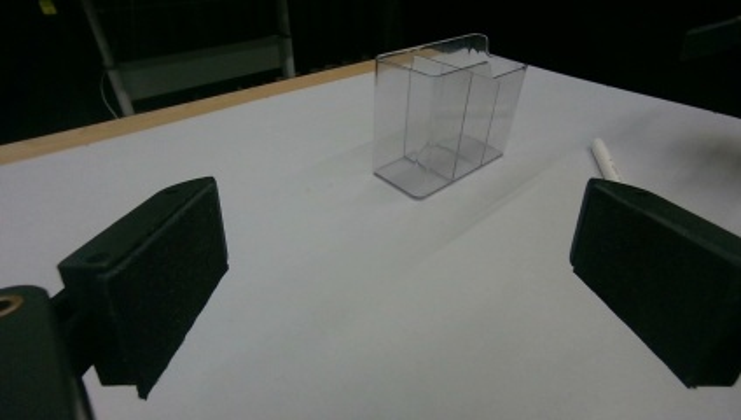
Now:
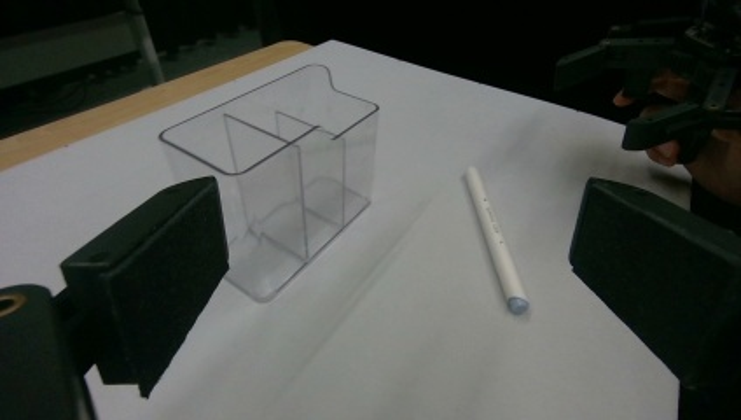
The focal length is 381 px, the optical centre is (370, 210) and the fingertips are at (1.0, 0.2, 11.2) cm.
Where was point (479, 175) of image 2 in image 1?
[605, 144]
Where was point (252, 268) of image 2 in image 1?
[409, 179]
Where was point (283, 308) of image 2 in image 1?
[433, 207]
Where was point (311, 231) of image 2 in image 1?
[458, 162]
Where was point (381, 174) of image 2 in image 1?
[512, 139]
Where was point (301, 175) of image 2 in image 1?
[467, 98]
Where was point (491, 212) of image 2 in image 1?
[616, 168]
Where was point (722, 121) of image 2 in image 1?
out of view
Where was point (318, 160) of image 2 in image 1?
[480, 91]
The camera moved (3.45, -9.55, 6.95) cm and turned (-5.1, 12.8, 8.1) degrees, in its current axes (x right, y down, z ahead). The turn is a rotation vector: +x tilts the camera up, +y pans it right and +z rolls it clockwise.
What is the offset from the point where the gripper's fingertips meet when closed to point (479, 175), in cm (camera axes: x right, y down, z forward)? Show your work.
In image 1: (605, 144)
Lens distortion: small
Corrected for the turn = (605, 144) rotated by (5.1, -12.8, -8.1) degrees = (491, 92)
Disparity in y = 92 - 175 = -83 px
Pixels from centre = 92 - 210 = -118 px
Depth = (focal length · move down - pixels from centre · move ahead) / disparity = (381 · (-9.55) - (-118) · 6.95) / (-83) = (-3638.55 - (-820.1)) / (-83) = -2818.45 / (-83) = 34.0 cm
Right of the camera = (x - centre x) · depth / focal length = (479 - 370) · 34.0 / 381 = 9.7 cm
Down from the camera = (y - centre y) · depth / focal length = (175 - 210) · 34.0 / 381 = -3.1 cm
Offset = (right, down, depth) - fingertips = (9.7, -3.1, 34.0) - (1.0, 0.2, 11.2) = (8.7, -3.3, 22.8) cm
Would the fingertips close on that exact spot? no
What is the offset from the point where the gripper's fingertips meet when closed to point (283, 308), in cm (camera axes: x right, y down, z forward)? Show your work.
In image 1: (433, 207)
Lens distortion: small
Corrected for the turn = (433, 207) rotated by (5.1, -12.8, -8.1) degrees = (344, 170)
Disparity in y = 170 - 308 = -138 px
Pixels from centre = 170 - 210 = -40 px
Depth = (focal length · move down - pixels from centre · move ahead) / disparity = (381 · (-9.55) - (-40) · 6.95) / (-138) = (-3638.55 - (-278)) / (-138) = -3360.55 / (-138) = 24.4 cm
Right of the camera = (x - centre x) · depth / focal length = (283 - 370) · 24.4 / 381 = -5.6 cm
Down from the camera = (y - centre y) · depth / focal length = (308 - 210) · 24.4 / 381 = 6.3 cm
Offset = (right, down, depth) - fingertips = (-5.6, 6.3, 24.4) - (1.0, 0.2, 11.2) = (-6.6, 6.1, 13.2) cm
Would the fingertips close on that exact spot? no
